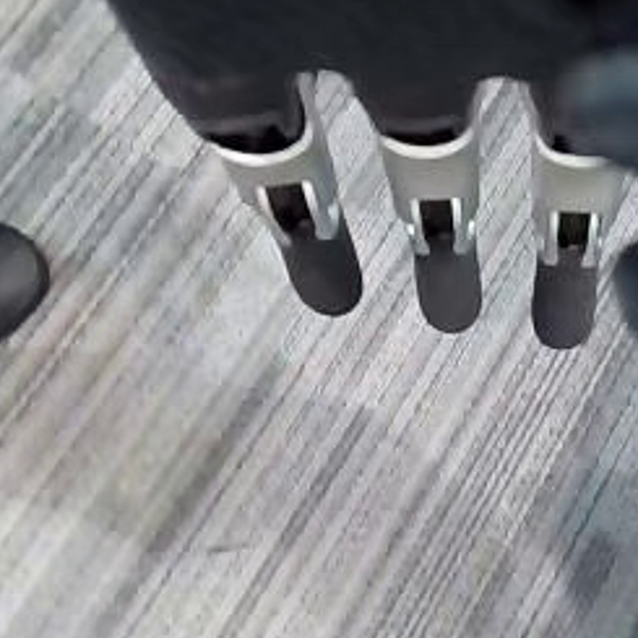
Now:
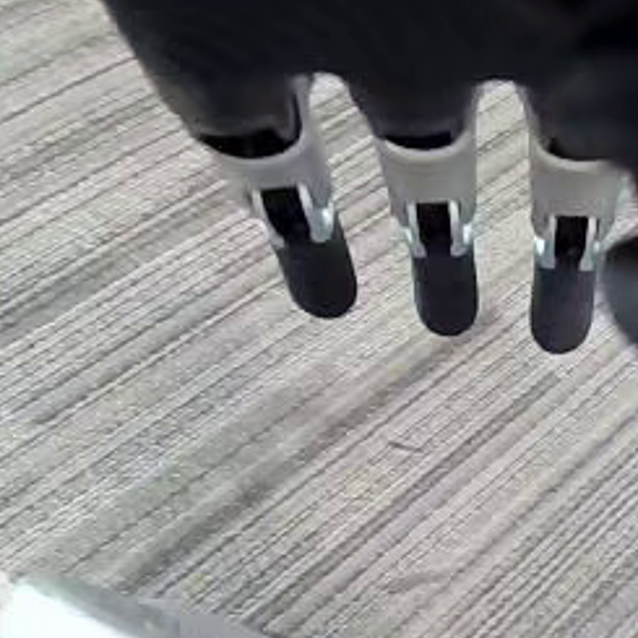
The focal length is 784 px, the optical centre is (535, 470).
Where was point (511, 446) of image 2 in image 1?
[343, 503]
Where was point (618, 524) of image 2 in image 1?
[476, 541]
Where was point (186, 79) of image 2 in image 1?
on the gripper
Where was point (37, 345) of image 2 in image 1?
out of view
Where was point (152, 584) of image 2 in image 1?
out of view
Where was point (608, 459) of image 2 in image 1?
[447, 478]
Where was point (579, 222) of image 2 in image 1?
on the gripper
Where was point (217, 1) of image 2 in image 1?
on the gripper
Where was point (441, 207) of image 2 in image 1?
on the gripper
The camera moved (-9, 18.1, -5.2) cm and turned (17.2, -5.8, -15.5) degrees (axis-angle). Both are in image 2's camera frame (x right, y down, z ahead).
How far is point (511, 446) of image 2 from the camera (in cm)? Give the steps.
In image 1: (343, 503)
Lens distortion: small
With the camera's turn undone = (343, 503) rotated by (-17.2, 5.8, 15.5) degrees = (383, 698)
Shift in y = 698 − 446 = 252 px
Pixels from centre = 698 − 470 = 228 px
Depth = (focal length × move down − pixels from centre × move ahead) ÷ shift = (784 × 18.1 − 228 × (-5.2)) ÷ 252 = (14190.4 − (-1185.6)) ÷ 252 = 15376 ÷ 252 = 61.0 cm
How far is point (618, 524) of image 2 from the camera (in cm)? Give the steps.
In image 1: (476, 541)
Lens distortion: small
With the camera's turn undone = (476, 541) rotated by (-17.2, 5.8, 15.5) degrees = (502, 780)
Shift in y = 780 − 524 = 256 px
Pixels from centre = 780 − 470 = 310 px
Depth = (focal length × move down − pixels from centre × move ahead) ÷ shift = (784 × 18.1 − 310 × (-5.2)) ÷ 256 = (14190.4 − (-1612)) ÷ 256 = 15802.4 ÷ 256 = 61.7 cm
